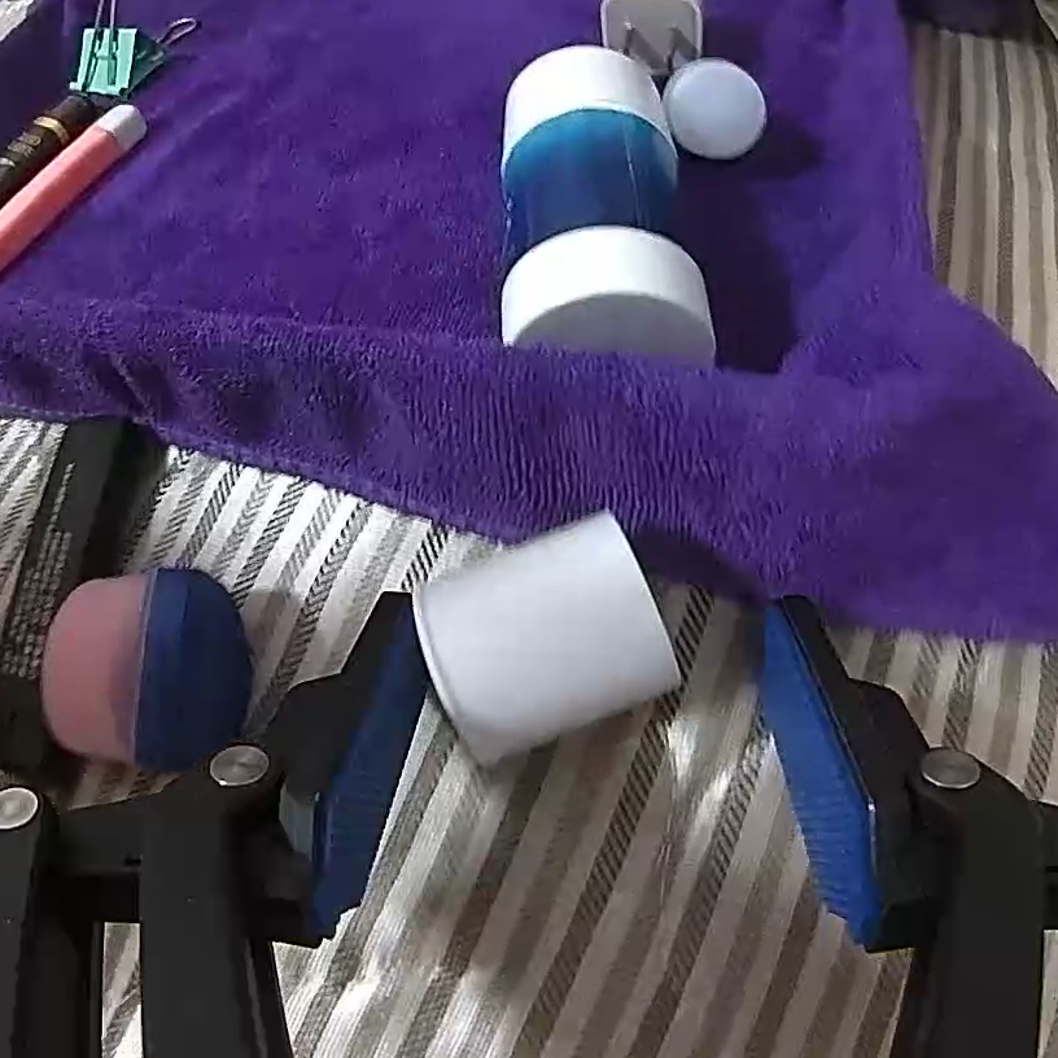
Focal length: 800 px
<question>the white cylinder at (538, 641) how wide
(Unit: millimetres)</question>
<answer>31</answer>
